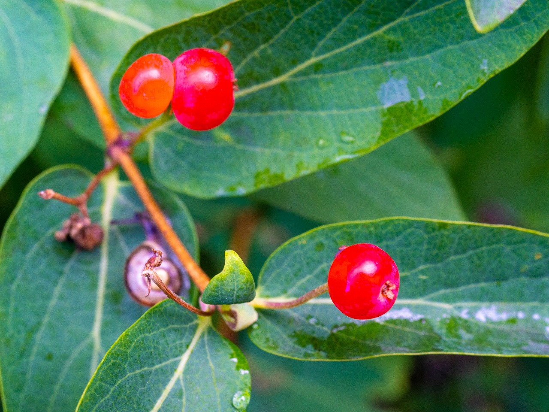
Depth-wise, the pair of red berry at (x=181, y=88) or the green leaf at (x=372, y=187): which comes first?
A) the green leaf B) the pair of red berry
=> B)
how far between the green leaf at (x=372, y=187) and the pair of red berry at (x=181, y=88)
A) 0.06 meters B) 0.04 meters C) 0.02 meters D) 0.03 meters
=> B)
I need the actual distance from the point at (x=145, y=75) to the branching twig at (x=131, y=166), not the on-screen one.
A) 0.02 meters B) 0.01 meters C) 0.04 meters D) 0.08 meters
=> A)
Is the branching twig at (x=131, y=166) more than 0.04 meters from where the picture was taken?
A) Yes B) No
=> A)
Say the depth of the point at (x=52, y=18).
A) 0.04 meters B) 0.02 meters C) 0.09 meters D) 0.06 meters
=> C)
